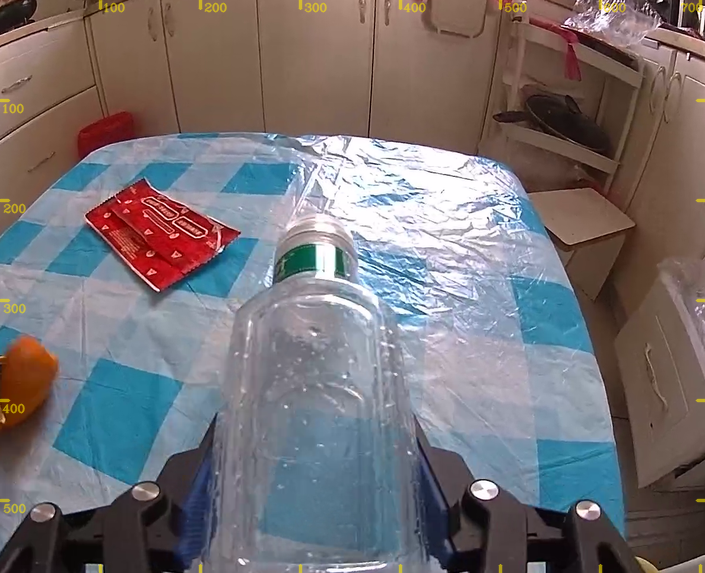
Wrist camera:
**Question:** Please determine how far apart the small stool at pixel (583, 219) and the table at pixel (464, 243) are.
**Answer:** 59.9 cm.

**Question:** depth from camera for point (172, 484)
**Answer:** 7.3 cm.

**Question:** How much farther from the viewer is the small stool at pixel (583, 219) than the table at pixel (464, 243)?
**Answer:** 41.5 cm.

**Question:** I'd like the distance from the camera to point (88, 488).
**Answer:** 10.7 cm.

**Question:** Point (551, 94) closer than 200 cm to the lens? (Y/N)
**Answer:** Y.

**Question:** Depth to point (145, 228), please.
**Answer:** 23.8 cm.

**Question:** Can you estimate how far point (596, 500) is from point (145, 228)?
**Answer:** 32.2 cm.

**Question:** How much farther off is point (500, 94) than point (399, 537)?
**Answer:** 88.3 cm.

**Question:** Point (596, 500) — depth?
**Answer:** 11.6 cm.

